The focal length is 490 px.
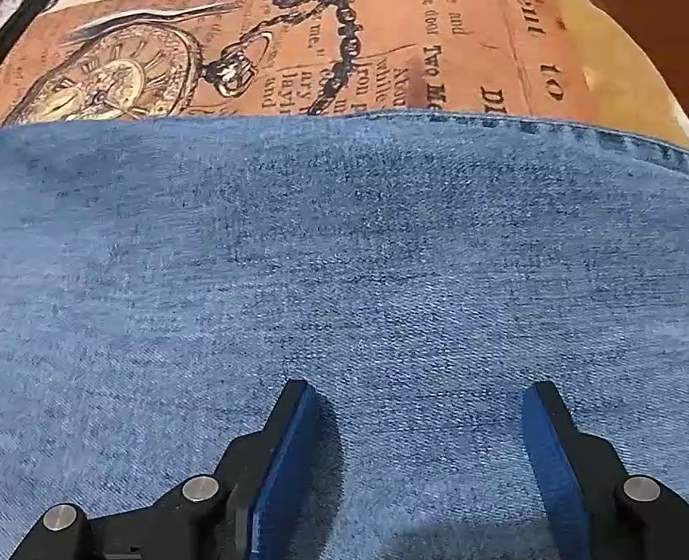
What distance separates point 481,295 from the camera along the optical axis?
128 mm

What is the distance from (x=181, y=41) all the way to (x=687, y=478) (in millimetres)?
329

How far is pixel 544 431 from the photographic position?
0.095m

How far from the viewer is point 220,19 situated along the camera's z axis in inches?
11.22

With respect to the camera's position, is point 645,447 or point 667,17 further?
point 667,17

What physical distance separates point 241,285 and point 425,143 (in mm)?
70

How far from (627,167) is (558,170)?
2.6 cm

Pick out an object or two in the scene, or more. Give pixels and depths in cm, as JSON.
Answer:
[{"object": "printed cloth bedcover", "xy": [368, 9], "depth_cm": 23.4}]

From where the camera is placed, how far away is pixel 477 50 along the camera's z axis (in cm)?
20.3

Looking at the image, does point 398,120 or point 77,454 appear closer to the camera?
point 77,454

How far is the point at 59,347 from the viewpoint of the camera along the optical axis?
137mm

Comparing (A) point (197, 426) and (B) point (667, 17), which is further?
(B) point (667, 17)

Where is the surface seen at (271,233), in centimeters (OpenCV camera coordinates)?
(-2.2, -1.4, 14.5)

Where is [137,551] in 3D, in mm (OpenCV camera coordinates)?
(-37, 45, 70)

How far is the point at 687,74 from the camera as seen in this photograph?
0.890 metres

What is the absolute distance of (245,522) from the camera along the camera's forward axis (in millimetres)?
73

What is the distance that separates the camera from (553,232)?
0.437ft

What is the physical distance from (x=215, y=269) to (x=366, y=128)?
6.5 cm
